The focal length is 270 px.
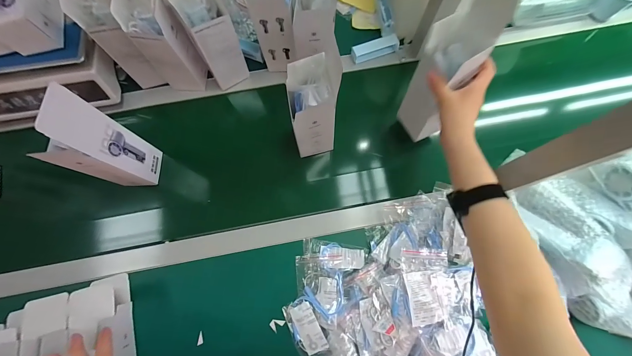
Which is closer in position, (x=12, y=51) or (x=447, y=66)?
(x=447, y=66)

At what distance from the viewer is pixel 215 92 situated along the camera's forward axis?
615 millimetres

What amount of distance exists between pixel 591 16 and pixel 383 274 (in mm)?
760

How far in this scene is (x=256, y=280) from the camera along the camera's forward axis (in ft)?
1.747

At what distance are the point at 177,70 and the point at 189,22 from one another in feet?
0.358

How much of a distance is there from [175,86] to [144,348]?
511 millimetres

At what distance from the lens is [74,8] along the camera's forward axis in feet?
1.424

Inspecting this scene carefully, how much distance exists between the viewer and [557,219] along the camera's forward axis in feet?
1.411

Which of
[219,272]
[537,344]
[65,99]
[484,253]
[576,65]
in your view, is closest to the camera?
[537,344]

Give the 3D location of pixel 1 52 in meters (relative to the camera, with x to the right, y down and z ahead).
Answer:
(-0.562, -0.223, 0.475)

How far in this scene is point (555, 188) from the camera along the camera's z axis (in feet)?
1.455

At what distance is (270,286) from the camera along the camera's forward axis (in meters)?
0.539

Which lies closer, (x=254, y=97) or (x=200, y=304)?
(x=200, y=304)

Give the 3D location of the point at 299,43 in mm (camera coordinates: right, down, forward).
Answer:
(-29, -241, 477)

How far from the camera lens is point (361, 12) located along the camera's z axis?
2.085ft

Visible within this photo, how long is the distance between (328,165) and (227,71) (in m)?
0.438

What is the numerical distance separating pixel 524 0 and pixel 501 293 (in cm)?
61.2

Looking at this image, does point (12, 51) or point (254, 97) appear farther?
point (254, 97)

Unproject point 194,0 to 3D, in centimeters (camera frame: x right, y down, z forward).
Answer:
(-20.5, -29.9, 44.8)

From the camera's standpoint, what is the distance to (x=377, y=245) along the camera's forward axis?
19.36 inches

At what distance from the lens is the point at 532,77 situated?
31.36 inches

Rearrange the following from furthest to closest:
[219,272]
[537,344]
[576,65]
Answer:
[576,65]
[219,272]
[537,344]
